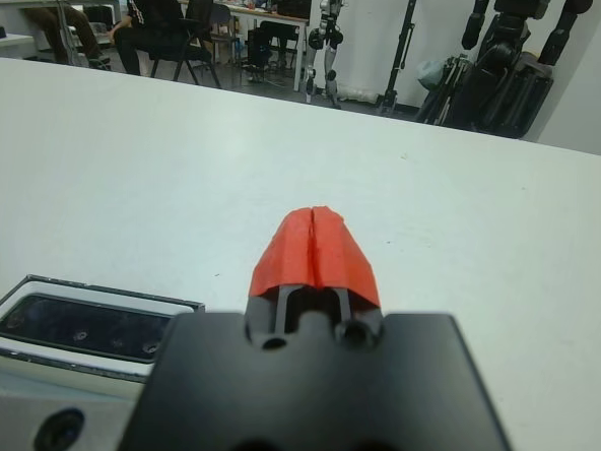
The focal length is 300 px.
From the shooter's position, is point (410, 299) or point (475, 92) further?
point (475, 92)

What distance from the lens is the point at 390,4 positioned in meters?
2.629

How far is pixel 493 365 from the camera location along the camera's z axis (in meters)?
0.176

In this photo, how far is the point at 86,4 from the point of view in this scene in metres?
2.646

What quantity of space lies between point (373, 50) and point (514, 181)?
2887 millimetres

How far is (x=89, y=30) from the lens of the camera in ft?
8.709

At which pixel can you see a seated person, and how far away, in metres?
(159, 21), 2.110 metres

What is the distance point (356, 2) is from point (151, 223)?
317.0 cm

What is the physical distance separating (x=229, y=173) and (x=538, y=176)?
439 mm

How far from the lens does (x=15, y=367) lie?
0.138 m

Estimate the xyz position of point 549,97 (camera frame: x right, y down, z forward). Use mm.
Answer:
(1623, -838, 1945)

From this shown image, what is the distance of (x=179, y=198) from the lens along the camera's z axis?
0.290m

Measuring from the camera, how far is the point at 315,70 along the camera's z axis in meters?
2.814

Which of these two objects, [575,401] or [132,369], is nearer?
[132,369]

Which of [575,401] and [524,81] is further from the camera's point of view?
[524,81]

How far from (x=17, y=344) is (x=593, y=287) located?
39.4 cm

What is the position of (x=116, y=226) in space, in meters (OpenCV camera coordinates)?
(-0.148, 0.001, 0.248)

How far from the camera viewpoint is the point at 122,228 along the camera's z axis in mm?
246
